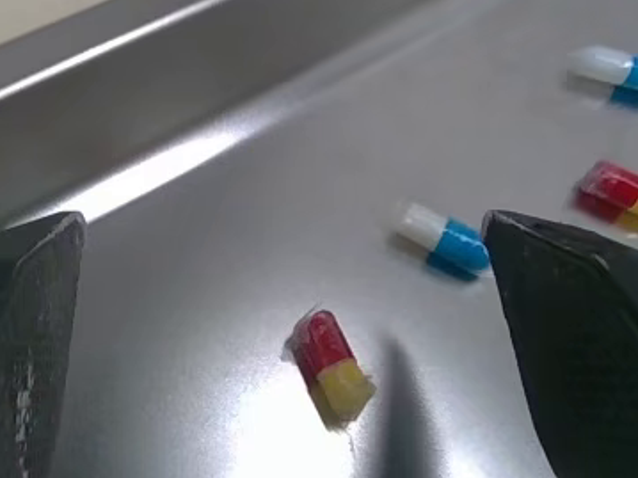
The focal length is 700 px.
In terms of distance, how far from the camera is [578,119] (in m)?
0.166

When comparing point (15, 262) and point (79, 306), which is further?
point (79, 306)

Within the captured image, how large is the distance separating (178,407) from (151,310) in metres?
0.018

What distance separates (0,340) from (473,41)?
0.462 ft

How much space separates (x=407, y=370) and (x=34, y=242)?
0.224ft

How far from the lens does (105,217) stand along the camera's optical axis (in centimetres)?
12.8

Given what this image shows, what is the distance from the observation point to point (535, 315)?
0.094 m

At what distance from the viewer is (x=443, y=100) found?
0.529 ft

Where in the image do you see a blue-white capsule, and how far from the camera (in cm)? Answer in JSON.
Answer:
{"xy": [443, 240], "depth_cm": 13.7}

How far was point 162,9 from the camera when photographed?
12.8 centimetres

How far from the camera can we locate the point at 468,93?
164 mm

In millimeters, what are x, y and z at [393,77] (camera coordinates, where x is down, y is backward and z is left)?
(-37, -162, -17)

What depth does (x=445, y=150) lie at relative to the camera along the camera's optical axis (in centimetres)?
15.4

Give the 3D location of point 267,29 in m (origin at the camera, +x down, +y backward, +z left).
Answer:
(-0.045, -0.147, 0.011)

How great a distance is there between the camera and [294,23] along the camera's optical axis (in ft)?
0.495

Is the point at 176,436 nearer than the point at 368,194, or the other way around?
the point at 176,436

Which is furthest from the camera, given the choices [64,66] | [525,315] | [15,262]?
[64,66]

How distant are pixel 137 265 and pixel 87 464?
0.114 ft

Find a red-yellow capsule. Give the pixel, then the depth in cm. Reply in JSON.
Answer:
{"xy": [333, 366], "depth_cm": 11.9}
